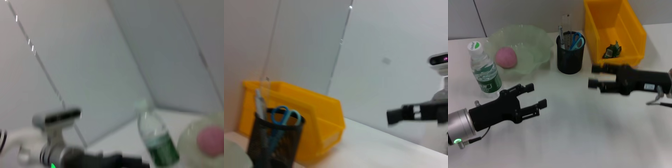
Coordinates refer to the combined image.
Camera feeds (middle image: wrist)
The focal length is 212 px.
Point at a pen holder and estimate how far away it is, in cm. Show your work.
Pixel: (276, 143)
Opposite edges: (251, 134), (297, 147)
Apparent size = sqrt((297 - 251)**2 + (147 - 134)**2) = 48 px
Physical size ~ 7.4 cm
Distance = focal length * physical size / apparent size = 212 * 7.4 / 48 = 32.7 cm
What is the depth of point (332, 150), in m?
0.528
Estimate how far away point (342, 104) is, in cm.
87.8
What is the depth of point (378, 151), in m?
0.604
